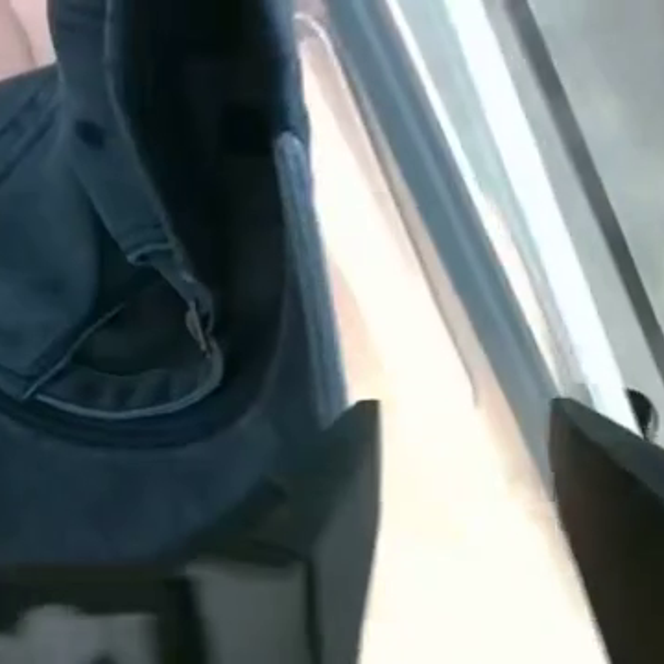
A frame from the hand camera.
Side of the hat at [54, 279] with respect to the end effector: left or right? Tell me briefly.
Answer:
Relative to the end effector, the hat at [54, 279] falls on the left.
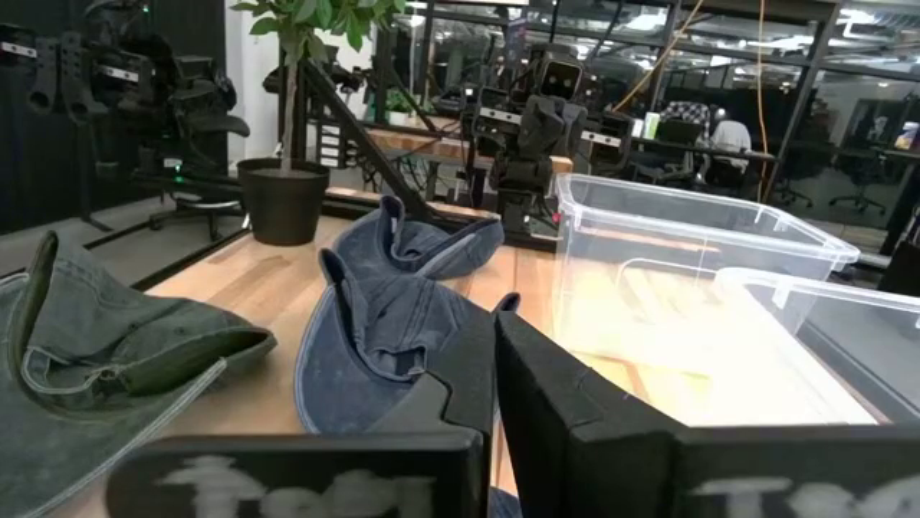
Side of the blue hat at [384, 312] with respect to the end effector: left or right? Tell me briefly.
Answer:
Relative to the end effector, the blue hat at [384, 312] falls on the left.
